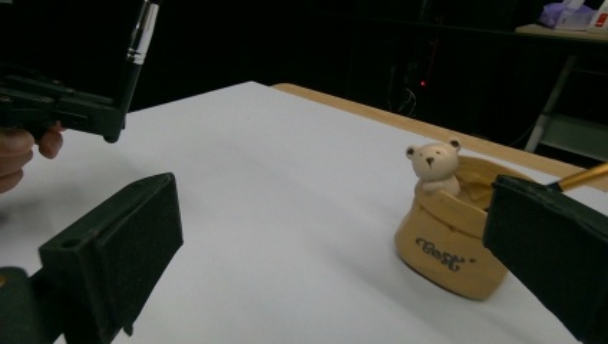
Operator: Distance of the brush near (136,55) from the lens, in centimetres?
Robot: It's roughly 23.0cm from the lens.
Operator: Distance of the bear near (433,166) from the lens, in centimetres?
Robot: It's roughly 19.3cm from the lens.
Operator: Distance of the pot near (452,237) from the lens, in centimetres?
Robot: It's roughly 20.0cm from the lens.
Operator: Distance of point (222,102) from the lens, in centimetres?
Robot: It's roughly 56.4cm from the lens.
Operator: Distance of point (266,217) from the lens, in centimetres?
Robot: It's roughly 29.7cm from the lens.
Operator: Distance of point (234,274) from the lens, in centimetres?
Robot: It's roughly 23.9cm from the lens.
